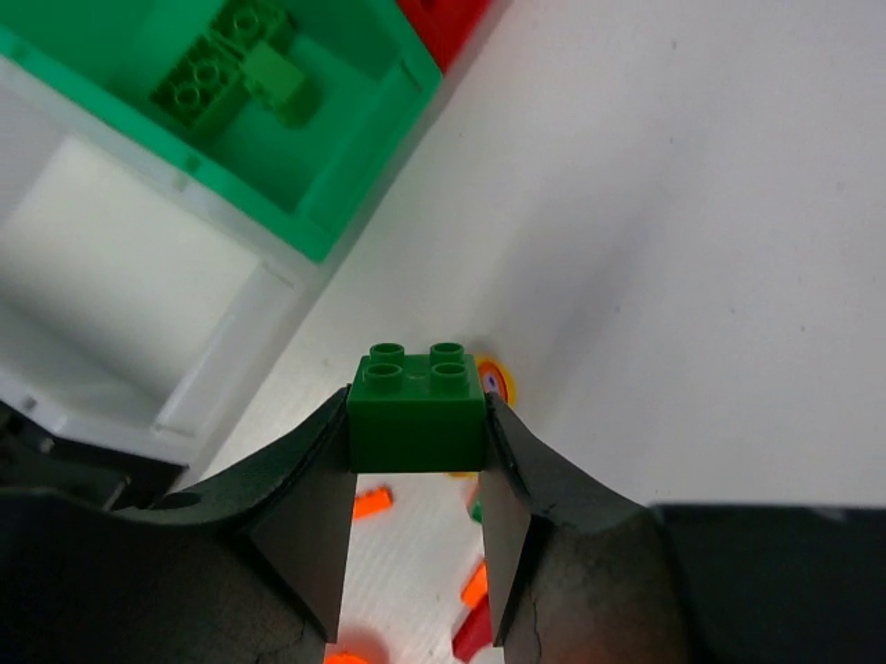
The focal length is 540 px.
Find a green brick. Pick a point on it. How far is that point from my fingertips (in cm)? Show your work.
Where the fingertips would meet: at (419, 400), depth ≈ 14.9 cm
Green brick: at (417, 407), depth ≈ 12.3 cm
Ahead = object depth − fingertip depth = 12.3 − 14.9 = -2.6 cm
Right of the fingertips ≈ 0.1 cm
Down from the fingertips ≈ -0.1 cm
Total distance = √(ahead² + right² + down²) = √((-2.6)² + 0.1² + (-0.1)²) = 2.6 cm
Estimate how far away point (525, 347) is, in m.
0.309
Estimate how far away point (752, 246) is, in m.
0.316
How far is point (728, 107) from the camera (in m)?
0.320
